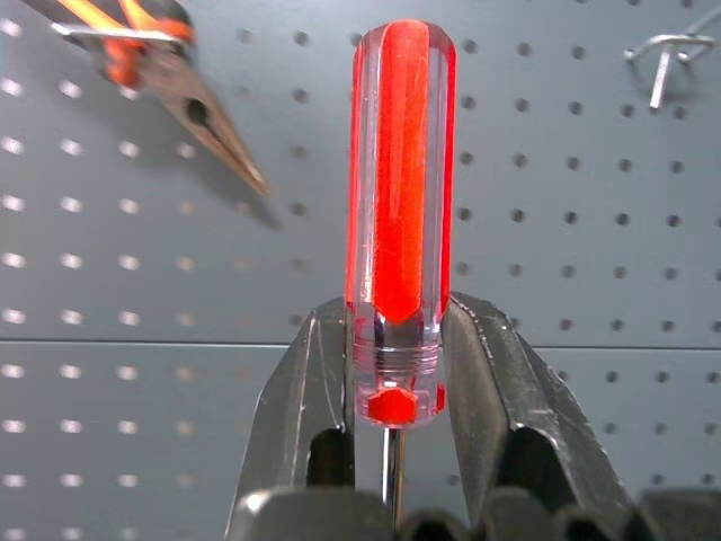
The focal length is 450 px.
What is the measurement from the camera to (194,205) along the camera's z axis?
0.607 ft

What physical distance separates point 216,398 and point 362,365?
0.116 m

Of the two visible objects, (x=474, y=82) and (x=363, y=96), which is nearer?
(x=363, y=96)

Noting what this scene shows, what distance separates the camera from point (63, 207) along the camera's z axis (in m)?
0.183

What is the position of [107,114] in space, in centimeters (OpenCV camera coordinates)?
(-10.3, -6.5, 18.0)

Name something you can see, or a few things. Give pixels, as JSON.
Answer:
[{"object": "clear acrylic grip", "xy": [399, 214]}]

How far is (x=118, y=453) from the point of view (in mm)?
195

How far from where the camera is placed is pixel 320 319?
0.299 feet

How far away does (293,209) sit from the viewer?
0.614 feet

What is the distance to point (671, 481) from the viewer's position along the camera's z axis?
0.211 m

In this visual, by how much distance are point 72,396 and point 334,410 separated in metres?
0.179

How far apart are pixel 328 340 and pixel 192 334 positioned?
0.421 feet

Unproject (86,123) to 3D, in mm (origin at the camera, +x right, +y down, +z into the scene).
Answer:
(-112, -61, 180)

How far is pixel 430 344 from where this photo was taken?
0.331 feet

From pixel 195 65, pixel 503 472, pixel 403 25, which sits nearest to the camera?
pixel 503 472

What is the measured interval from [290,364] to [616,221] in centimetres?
18.0

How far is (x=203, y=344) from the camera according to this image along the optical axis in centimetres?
19.2

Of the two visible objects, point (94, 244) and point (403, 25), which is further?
point (94, 244)
